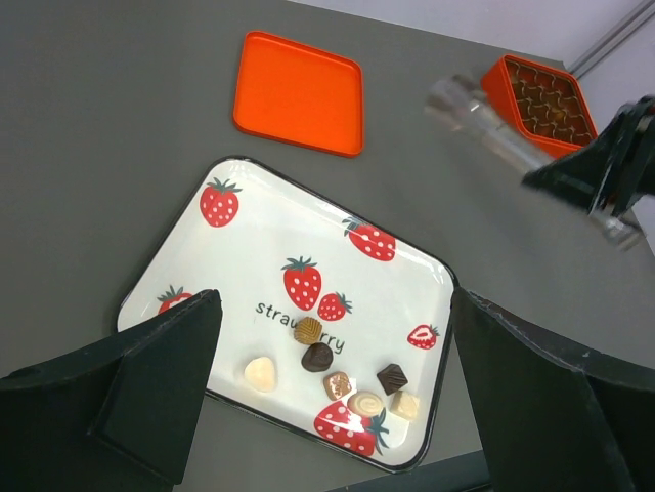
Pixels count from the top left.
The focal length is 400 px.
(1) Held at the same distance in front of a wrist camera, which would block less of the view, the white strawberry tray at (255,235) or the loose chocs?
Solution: The loose chocs
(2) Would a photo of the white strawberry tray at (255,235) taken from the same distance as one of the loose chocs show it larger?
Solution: Yes
